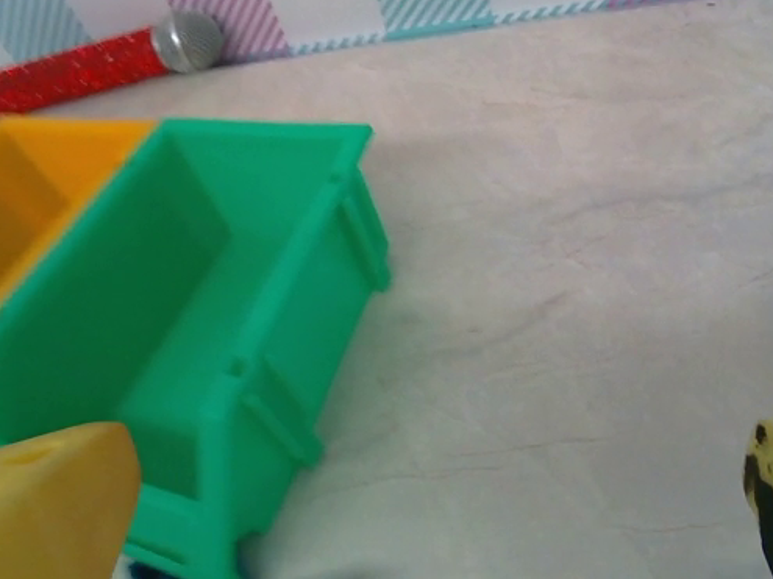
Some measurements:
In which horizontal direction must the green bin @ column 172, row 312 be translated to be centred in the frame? right
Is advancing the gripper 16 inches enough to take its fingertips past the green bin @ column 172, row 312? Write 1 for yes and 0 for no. 1
